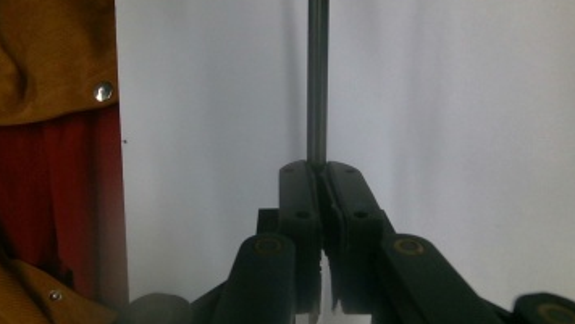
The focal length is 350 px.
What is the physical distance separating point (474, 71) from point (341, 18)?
0.064m

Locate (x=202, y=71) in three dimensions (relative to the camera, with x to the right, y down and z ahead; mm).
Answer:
(-43, -45, 176)

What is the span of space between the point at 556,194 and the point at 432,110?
63 millimetres

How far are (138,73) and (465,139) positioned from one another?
0.163 meters

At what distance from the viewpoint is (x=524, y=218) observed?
6.00 inches

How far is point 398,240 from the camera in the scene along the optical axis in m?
0.073

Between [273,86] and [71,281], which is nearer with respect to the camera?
[273,86]

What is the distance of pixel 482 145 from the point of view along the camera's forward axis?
0.156 metres

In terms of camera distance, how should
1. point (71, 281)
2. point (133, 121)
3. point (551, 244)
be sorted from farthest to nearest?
1. point (71, 281)
2. point (133, 121)
3. point (551, 244)

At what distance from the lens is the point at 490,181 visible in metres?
0.155

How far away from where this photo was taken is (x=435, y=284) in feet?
0.197

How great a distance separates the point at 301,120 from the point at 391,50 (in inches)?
2.05

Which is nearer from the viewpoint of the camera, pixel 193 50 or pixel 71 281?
pixel 193 50

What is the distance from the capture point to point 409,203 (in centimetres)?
16.0

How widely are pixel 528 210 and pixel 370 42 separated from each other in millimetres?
102

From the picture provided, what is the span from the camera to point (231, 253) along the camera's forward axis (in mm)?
174

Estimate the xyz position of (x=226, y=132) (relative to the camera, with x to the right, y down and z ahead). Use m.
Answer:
(-0.030, -0.014, 0.174)

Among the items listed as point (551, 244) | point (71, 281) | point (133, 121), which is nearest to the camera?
point (551, 244)

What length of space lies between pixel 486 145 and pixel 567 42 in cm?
5.4

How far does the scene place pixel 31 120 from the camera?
0.739 ft

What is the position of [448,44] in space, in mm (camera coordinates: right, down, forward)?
(72, -53, 158)

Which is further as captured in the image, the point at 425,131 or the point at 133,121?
the point at 133,121

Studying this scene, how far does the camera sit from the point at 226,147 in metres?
0.174
